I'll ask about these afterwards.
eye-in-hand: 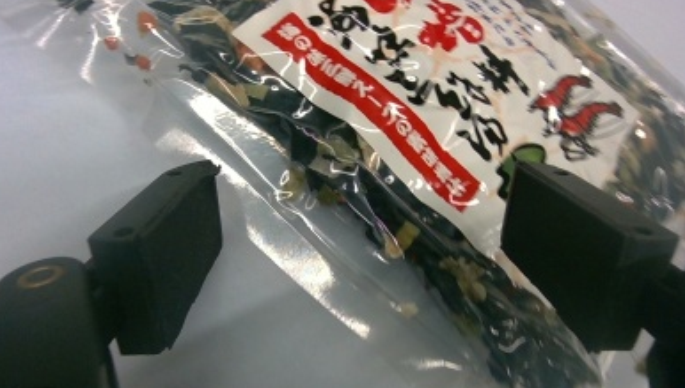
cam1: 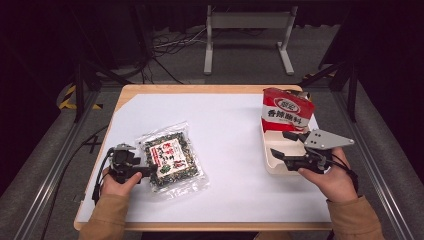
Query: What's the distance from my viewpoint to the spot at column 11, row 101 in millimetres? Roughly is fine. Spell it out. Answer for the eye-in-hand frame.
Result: ninety-nine millimetres
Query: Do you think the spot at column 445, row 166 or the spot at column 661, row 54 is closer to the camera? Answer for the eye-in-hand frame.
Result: the spot at column 445, row 166
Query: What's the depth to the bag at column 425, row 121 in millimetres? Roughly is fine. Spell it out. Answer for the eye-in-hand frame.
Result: one hundred seventeen millimetres
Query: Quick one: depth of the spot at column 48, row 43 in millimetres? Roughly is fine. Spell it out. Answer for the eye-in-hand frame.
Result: one hundred six millimetres
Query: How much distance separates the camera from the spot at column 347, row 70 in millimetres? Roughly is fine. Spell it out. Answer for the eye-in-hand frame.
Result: one hundred fifteen millimetres
